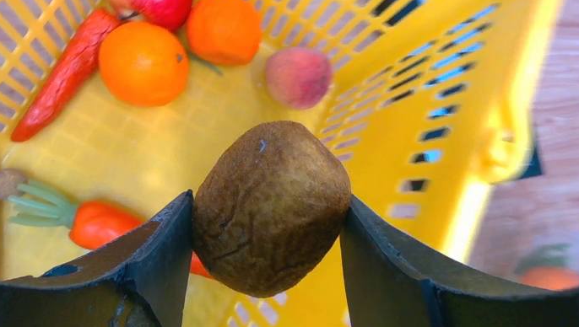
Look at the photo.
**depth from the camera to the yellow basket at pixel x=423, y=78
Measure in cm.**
25.5 centimeters

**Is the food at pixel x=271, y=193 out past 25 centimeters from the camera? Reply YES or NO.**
NO

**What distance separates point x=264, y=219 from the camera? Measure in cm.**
11.4 centimeters

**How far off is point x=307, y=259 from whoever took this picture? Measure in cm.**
12.3 centimeters

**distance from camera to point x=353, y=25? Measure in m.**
0.323 meters

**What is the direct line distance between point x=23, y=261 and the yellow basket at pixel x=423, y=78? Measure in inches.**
14.2 inches

